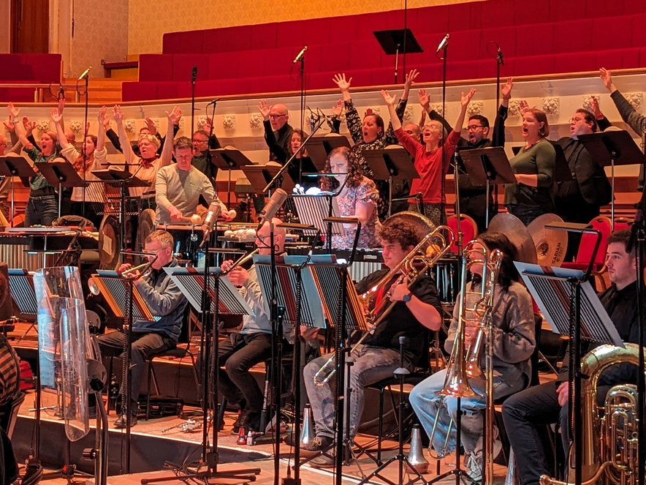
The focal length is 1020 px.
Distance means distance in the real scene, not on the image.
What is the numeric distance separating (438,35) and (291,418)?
586cm

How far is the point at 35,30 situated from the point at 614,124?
30.7ft

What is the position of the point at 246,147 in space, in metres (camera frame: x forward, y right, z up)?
(11.02, -0.82, 1.02)

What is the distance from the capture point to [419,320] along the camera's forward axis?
488cm

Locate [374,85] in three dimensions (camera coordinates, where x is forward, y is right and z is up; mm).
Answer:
(9850, 494, 1502)

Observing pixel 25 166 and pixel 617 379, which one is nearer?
pixel 617 379

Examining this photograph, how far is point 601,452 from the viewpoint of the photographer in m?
3.91

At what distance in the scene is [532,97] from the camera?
909 centimetres

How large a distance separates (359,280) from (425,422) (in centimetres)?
137

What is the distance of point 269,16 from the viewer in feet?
46.4

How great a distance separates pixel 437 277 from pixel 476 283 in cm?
151

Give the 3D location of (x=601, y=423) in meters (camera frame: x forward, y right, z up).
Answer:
(3.95, 1.06, -0.69)

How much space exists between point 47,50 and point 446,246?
37.5 feet

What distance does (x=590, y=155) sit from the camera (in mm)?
6624

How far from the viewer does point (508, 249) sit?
15.3 ft

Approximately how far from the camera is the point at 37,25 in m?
14.9

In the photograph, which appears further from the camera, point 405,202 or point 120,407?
point 405,202

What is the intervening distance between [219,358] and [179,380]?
730mm

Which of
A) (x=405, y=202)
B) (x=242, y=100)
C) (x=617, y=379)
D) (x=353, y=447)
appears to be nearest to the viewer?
(x=617, y=379)

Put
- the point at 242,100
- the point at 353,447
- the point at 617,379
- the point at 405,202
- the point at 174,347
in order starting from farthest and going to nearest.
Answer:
the point at 242,100, the point at 405,202, the point at 174,347, the point at 353,447, the point at 617,379

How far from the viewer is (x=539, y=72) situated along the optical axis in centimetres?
939

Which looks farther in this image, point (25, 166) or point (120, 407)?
point (25, 166)

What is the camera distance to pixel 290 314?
5.09 m
